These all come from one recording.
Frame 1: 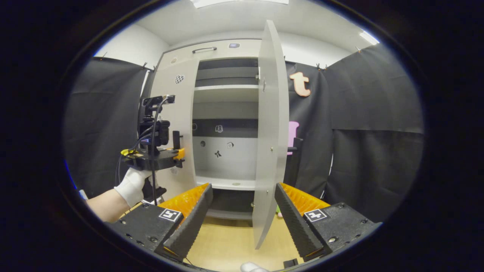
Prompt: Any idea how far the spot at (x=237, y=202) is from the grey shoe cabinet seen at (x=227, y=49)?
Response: Looks like 91.5 centimetres.

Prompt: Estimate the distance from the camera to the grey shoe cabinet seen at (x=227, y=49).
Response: It's about 38.6 centimetres away.

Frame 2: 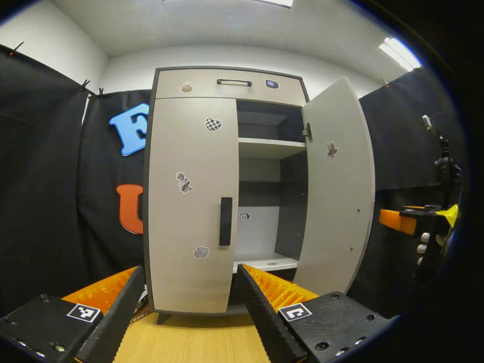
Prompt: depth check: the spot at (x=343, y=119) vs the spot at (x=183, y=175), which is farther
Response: The spot at (x=183, y=175) is further.

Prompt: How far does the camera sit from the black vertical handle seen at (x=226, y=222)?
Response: 46.2 centimetres, roughly.

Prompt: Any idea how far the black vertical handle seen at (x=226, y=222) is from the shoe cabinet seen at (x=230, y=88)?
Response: Close to 45.2 centimetres.

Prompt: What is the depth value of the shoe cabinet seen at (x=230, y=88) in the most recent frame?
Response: It's 51.8 centimetres away.

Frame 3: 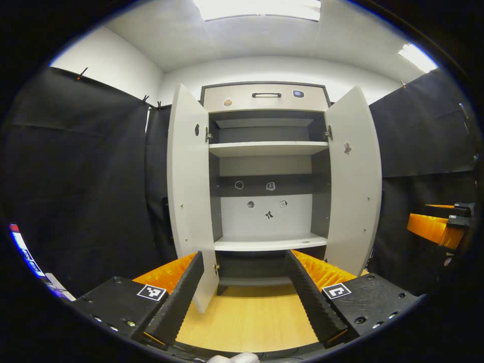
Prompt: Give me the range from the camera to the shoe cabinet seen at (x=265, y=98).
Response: 53.7 centimetres.

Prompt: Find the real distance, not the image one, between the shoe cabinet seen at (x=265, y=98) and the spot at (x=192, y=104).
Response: I'd say 28.2 centimetres.

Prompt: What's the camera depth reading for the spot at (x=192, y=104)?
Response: Estimated at 42.2 centimetres.

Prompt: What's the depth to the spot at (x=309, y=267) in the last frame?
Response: Estimated at 10.6 centimetres.

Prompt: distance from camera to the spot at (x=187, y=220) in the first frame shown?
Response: It's 6.4 centimetres away.

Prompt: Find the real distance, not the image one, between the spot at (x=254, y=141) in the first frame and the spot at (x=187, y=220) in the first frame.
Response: Around 71.9 centimetres, point to point.

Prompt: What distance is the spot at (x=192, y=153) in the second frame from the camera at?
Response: The spot at (x=192, y=153) in the second frame sits about 47.5 centimetres away.

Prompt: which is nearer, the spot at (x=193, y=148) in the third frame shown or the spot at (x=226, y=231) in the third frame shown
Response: The spot at (x=193, y=148) in the third frame shown, I think.

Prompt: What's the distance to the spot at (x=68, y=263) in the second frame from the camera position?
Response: It's roughly 54.9 centimetres from the lens.

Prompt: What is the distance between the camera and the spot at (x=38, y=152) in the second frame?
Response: Looks like 44.0 centimetres.

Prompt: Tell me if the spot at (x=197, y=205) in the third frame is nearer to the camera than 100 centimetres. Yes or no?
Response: yes

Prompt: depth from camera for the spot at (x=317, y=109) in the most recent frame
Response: Its depth is about 51.9 centimetres.

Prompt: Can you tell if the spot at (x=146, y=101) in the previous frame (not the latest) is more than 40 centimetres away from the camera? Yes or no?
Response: yes

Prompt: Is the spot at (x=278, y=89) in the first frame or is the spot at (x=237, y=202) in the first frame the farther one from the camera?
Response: Probably the spot at (x=237, y=202) in the first frame.

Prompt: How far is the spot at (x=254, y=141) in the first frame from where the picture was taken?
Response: I'd estimate 77.1 centimetres.

